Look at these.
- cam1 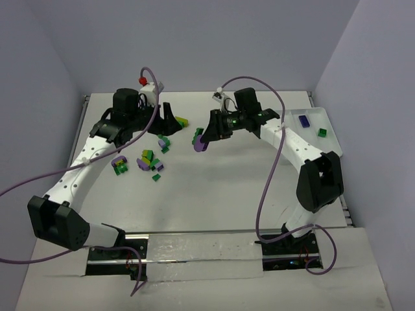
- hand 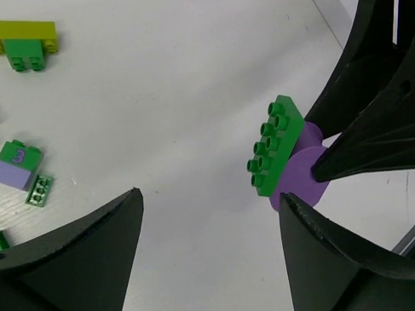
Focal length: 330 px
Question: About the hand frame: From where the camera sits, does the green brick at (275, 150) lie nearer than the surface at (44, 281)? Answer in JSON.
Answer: {"value": false}

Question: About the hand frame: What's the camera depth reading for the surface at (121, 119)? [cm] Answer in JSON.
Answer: {"value_cm": 39.3}

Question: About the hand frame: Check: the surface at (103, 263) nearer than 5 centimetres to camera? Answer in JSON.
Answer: {"value": false}

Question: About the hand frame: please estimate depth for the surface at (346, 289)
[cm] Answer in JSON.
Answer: {"value_cm": 7.0}

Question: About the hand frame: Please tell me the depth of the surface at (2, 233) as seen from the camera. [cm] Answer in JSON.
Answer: {"value_cm": 33.5}

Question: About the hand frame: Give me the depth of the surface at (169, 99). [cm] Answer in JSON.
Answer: {"value_cm": 41.7}

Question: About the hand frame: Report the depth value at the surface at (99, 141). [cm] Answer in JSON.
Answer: {"value_cm": 38.1}

